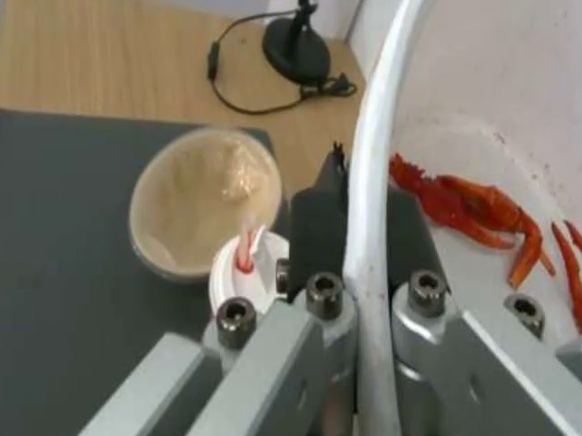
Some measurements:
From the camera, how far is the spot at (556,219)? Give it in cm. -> Around 21.2 cm
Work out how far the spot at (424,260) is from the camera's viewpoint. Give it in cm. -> Around 10.3 cm
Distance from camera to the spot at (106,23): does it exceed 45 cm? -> Yes
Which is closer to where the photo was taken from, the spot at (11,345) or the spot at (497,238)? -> The spot at (497,238)
